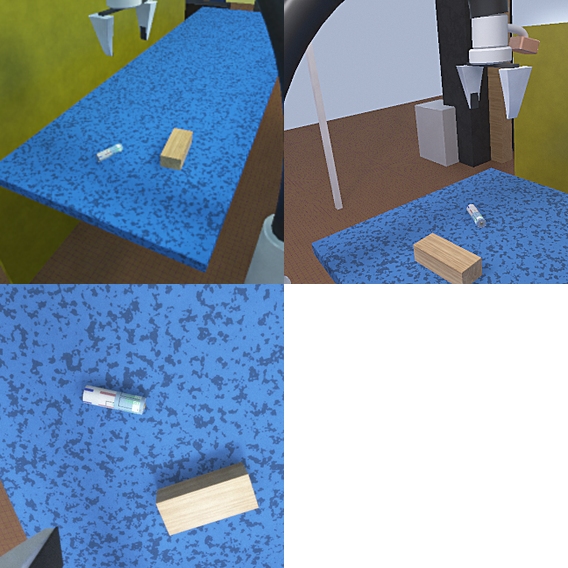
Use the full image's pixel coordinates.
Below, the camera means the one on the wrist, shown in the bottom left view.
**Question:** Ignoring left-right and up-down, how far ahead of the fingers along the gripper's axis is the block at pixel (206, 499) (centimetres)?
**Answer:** 22.4 centimetres forward.

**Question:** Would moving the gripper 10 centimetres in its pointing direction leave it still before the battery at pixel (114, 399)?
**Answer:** yes

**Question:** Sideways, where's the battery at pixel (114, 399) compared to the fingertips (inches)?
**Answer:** 3.3 inches to the left.

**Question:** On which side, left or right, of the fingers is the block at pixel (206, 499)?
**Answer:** Right, as far as I can tell.

